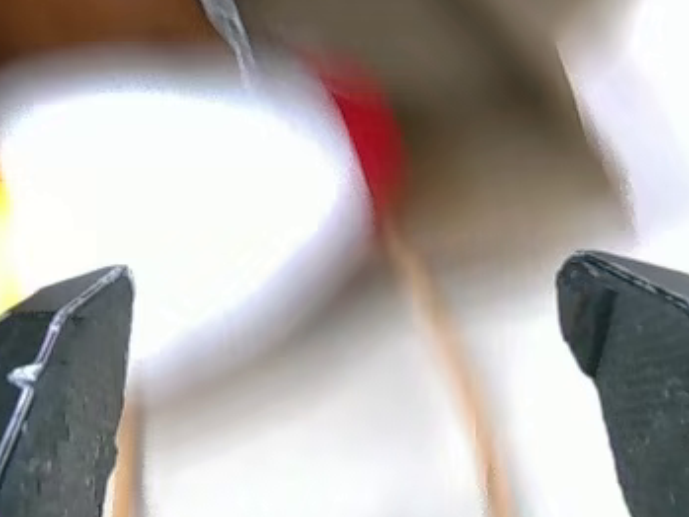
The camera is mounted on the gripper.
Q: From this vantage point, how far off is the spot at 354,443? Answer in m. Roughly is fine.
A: 0.18 m
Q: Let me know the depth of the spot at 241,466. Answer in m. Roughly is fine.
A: 0.17 m
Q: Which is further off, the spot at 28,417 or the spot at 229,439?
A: The spot at 229,439
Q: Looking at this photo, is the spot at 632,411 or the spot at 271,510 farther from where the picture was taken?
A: The spot at 271,510
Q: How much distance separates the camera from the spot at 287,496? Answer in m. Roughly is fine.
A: 0.17 m
